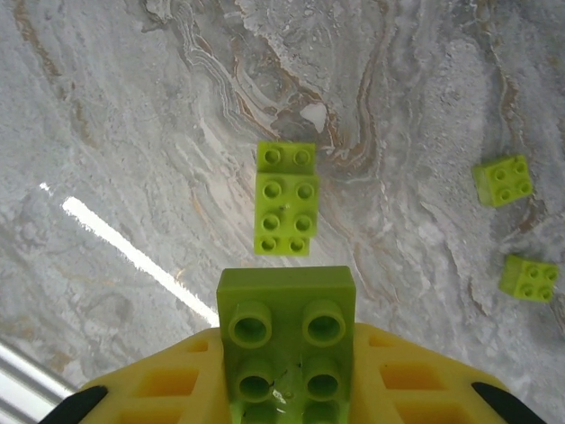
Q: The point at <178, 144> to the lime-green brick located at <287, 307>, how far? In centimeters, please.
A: 20.7 cm
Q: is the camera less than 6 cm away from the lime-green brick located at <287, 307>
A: No
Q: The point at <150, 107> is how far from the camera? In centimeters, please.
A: 25.3 cm
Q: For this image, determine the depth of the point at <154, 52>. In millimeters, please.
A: 247 mm
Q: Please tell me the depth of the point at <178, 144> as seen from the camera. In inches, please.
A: 10.2 in
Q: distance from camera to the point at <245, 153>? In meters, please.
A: 0.263 m
